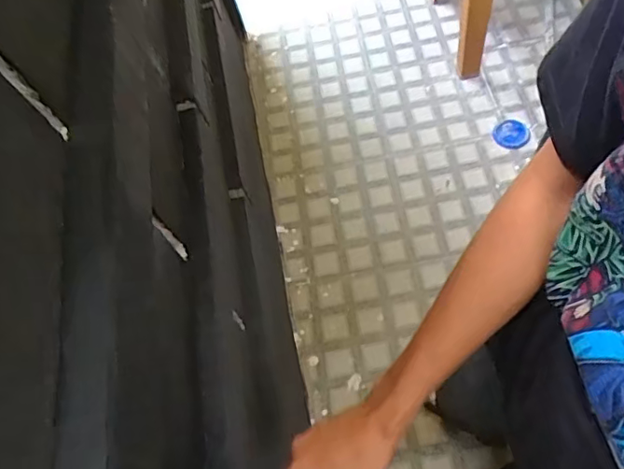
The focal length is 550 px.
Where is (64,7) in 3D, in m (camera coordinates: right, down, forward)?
(-0.287, -0.266, 0.659)

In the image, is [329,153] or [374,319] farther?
[329,153]

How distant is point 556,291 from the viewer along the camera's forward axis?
15.82 inches

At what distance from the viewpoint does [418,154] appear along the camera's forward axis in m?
1.821

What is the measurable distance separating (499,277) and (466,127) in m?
1.511

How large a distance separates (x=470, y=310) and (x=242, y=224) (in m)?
0.808

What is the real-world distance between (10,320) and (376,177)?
1.463 m

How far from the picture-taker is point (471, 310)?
0.449m

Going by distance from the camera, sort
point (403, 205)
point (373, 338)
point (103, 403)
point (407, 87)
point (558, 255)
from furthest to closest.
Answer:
point (407, 87) → point (403, 205) → point (373, 338) → point (103, 403) → point (558, 255)

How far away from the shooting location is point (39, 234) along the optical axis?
0.450 m

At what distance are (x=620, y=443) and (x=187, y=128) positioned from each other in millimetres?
802

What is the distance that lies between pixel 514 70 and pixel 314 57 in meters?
0.758

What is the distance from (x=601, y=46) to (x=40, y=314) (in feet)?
1.387

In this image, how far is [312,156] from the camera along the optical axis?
1867mm

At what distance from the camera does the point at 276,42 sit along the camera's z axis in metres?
2.157

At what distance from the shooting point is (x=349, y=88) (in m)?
2.001

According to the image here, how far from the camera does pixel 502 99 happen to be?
1.882 meters

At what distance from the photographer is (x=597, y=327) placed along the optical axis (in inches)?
12.55

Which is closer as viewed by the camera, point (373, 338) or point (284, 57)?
point (373, 338)

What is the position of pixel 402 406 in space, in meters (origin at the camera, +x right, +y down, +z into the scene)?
(0.079, 0.149, 0.482)

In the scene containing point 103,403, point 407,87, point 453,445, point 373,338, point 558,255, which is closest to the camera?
point 558,255

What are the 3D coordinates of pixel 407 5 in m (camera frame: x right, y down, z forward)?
(0.382, -0.917, 2.139)

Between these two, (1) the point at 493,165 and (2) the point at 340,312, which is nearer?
(2) the point at 340,312
